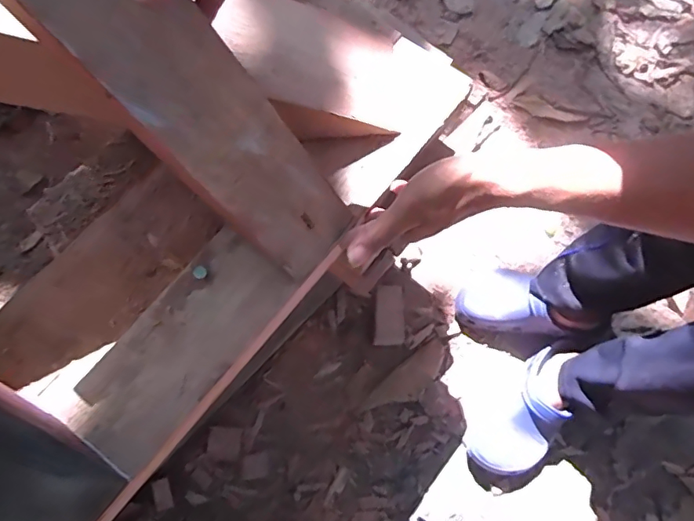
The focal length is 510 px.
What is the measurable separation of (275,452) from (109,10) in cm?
68.8

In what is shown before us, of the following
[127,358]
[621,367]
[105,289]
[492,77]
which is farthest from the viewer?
[492,77]

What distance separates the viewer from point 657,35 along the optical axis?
3.637 ft

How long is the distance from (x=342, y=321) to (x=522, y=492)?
0.403 m

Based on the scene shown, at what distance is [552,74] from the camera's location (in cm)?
107.6

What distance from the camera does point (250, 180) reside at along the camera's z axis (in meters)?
0.407

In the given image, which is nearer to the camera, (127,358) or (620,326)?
(127,358)

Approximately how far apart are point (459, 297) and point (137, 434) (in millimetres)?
611

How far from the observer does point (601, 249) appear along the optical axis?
74.6 centimetres

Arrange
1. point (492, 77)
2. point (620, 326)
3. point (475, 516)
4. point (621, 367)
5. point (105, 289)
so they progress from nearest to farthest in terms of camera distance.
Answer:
point (105, 289)
point (621, 367)
point (475, 516)
point (620, 326)
point (492, 77)

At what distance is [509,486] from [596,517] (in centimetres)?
15.0

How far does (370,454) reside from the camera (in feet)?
2.695

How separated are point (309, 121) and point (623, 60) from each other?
2.990ft

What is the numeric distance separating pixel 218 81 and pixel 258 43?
11.3cm

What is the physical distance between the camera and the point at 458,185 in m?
0.361

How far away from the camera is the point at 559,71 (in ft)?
3.558

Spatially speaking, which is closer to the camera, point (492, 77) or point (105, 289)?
point (105, 289)

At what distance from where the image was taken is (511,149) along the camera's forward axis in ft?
3.320

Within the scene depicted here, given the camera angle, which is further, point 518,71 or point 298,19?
point 518,71

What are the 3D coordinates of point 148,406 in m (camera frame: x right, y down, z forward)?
(-0.168, 0.123, 0.428)

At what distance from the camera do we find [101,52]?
1.057 ft

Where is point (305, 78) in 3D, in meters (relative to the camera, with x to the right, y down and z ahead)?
(-0.039, -0.172, 0.480)

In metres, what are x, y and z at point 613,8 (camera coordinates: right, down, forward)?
(0.585, -0.553, 1.113)
